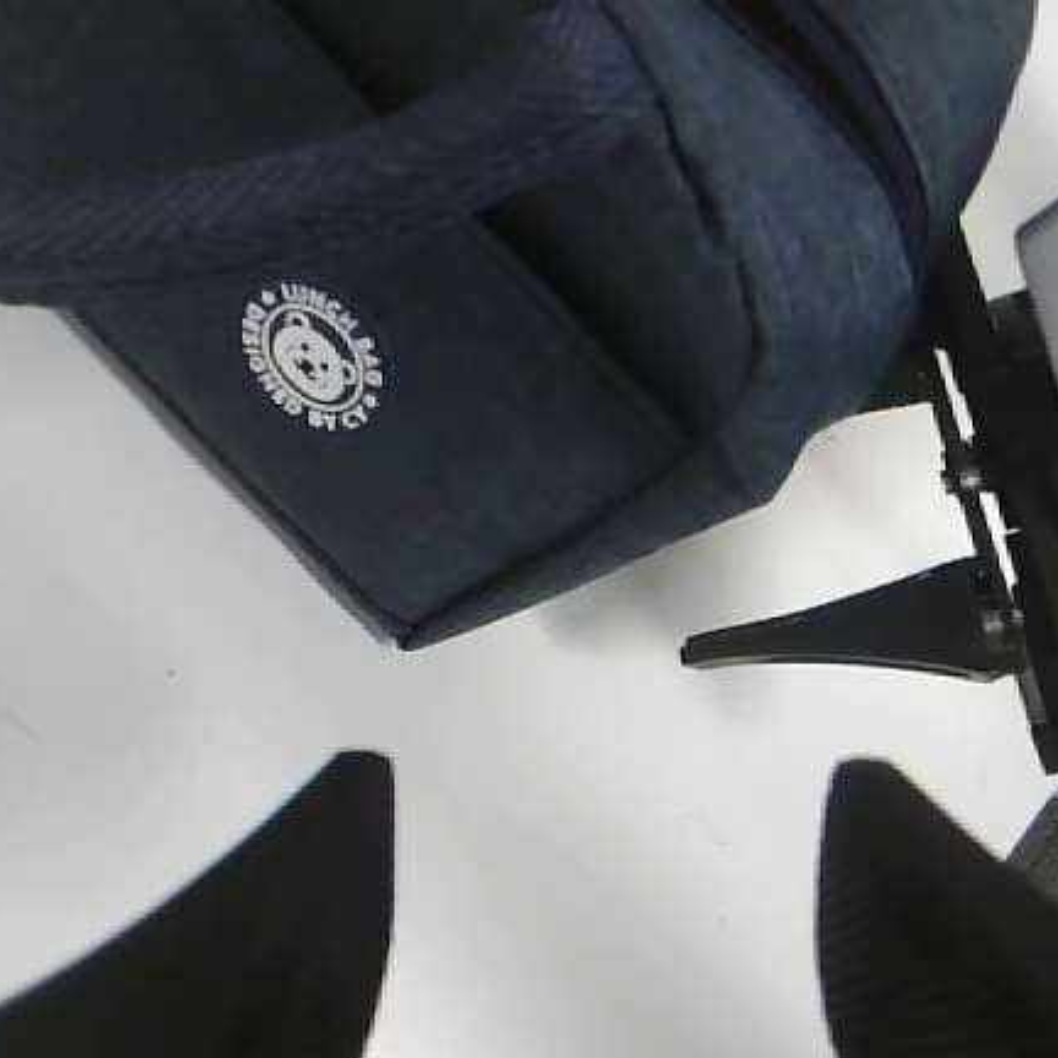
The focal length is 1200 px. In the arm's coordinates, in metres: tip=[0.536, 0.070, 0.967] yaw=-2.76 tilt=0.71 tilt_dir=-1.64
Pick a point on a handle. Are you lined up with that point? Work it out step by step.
Handle: pixel (564, 91)
Spot straight below the gripper: (320, 867)
Error right in the image ≈ -0.005 m (as if seen from straight overhead; perspective puts the point's pixel right of the landing spot)
Error up in the image ≈ 0.092 m
Image right, in the arm's axes = (cos(yaw), sin(yaw)) = (cos(-2.76), sin(-2.76)) = (-0.928, -0.372)
Image up, in the arm's axes = (-sin(yaw), cos(yaw)) = (0.372, -0.928)
Move = error right × image right + error up × image up = -0.005 × (-0.928, -0.372) + 0.092 × (0.372, -0.928) = (0.039, -0.084) m
Target = tip + move = (0.536, 0.070) + (0.039, -0.084) = (0.575, -0.014) m
Distance to move = √(0.039² + (-0.084)²) = 0.093 m
Lined up (within 0.02 m)? 0.093 ≥ 0.02, so no
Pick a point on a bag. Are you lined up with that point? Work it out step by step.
Bag: pixel (510, 287)
Spot straight below the gripper: (320, 867)
Error right in the image ≈ 0.005 m
Error up in the image ≈ 0.097 m
Image right, in the arm's axes = (cos(yaw), sin(yaw)) = (cos(-2.76), sin(-2.76)) = (-0.928, -0.372)
Image up, in the arm's axes = (-sin(yaw), cos(yaw)) = (0.372, -0.928)
Move = error right × image right + error up × image up = 0.005 × (-0.928, -0.372) + 0.097 × (0.372, -0.928) = (0.031, -0.092) m
Target = tip + move = (0.536, 0.070) + (0.031, -0.092) = (0.567, -0.022) m
Distance to move = √(0.031² + (-0.092)²) = 0.097 m
Lined up (within 0.02 m)? 0.097 ≥ 0.02, so no
